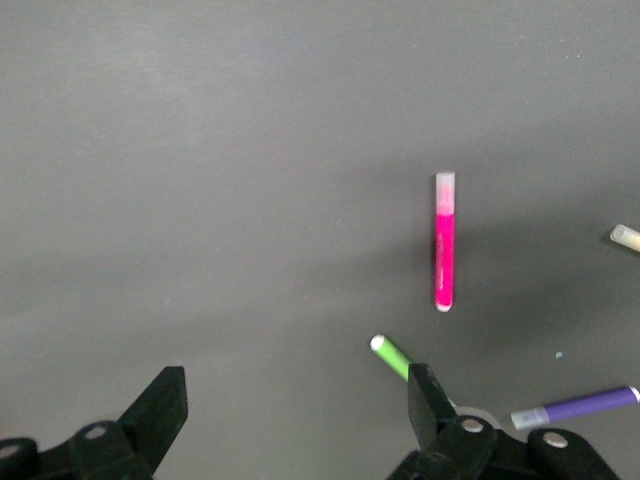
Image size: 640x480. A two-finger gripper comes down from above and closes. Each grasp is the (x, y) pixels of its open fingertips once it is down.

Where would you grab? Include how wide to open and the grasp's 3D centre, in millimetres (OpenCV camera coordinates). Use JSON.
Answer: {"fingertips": [[376, 361], [403, 340]], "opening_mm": 37, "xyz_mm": [68, 110, 397]}

